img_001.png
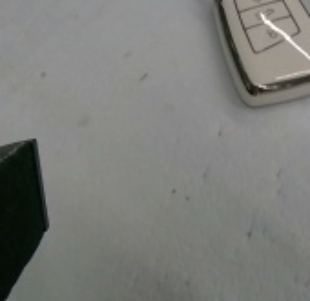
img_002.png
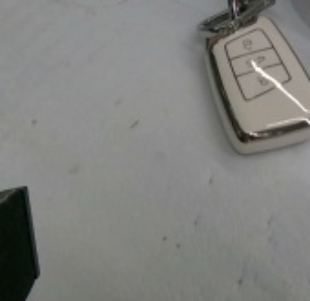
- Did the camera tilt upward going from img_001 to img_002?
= yes
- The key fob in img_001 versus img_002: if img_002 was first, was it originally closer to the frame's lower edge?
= yes
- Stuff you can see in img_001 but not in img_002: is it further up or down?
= down
